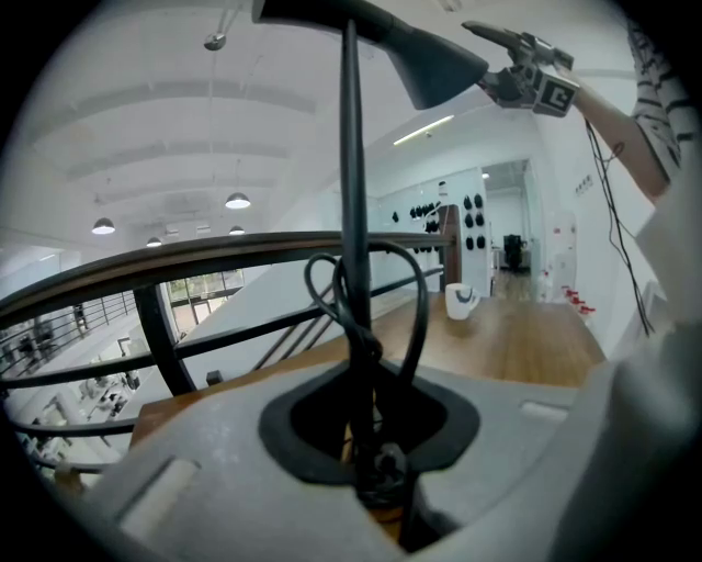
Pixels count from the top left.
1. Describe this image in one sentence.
A fisheye view past a dark upright pole with looped black cable shows a wooden tabletop with a mug on it, a black railing overlooking a lower floor, and a robotic hand at the upper right.
2. is the point at 302,182 behind the white mug seen at 461,300 depth-wise
Return a boolean.
True
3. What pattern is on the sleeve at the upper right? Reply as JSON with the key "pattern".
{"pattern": "stripes"}
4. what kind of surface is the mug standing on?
A brown wooden tabletop
5. Which of the point at 299,288 and the point at 279,249 is at the front, depth-wise?
The point at 279,249.
6. What's the distance to the point at 391,159 from the camera position?
3.83 meters.
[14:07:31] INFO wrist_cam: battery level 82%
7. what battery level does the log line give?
The log gives a battery level of 82%.
